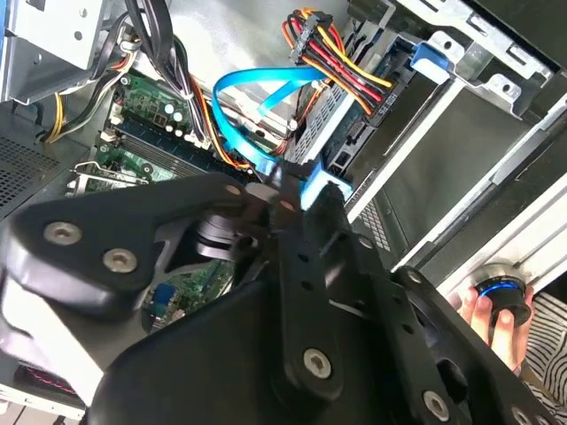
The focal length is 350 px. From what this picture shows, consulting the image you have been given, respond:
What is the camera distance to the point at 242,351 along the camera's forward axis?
0.067 meters

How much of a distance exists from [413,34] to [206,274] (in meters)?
0.339

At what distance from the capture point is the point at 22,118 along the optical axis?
0.329 meters

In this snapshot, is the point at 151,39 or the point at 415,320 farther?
the point at 151,39

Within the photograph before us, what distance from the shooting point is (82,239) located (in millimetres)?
69

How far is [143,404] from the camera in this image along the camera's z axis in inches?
2.02

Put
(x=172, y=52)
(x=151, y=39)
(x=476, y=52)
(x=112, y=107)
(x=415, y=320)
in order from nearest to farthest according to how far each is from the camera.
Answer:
1. (x=415, y=320)
2. (x=476, y=52)
3. (x=151, y=39)
4. (x=172, y=52)
5. (x=112, y=107)

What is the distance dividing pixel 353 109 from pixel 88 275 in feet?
0.520

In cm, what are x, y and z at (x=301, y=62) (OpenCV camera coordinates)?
(1.0, -7.2, 17.0)

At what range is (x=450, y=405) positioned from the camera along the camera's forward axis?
6.7cm

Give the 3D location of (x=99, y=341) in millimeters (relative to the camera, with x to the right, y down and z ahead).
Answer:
(-32, 23, 62)

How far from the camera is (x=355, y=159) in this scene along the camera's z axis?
0.188m

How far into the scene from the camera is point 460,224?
186 millimetres

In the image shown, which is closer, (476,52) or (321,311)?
(321,311)

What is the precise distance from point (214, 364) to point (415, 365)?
4.2 cm

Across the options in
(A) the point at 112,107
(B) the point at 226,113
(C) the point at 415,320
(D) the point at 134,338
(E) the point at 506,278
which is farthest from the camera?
(E) the point at 506,278

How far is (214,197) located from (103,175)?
28.0 cm

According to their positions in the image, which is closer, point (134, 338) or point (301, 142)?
point (134, 338)

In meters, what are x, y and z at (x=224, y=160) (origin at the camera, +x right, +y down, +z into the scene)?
(-0.052, -0.046, 0.321)

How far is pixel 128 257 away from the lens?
0.070 metres

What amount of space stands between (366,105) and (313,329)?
12.6cm

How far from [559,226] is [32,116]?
0.561m

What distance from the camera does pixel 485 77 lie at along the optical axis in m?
0.159
